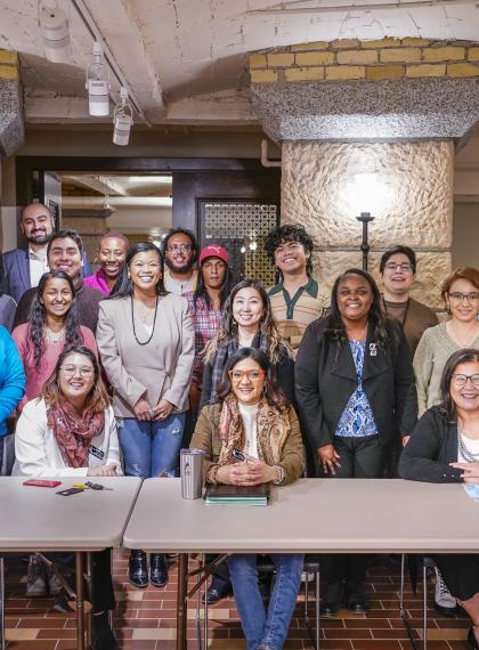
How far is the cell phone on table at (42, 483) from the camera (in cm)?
264.6
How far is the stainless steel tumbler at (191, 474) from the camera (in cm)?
247.3
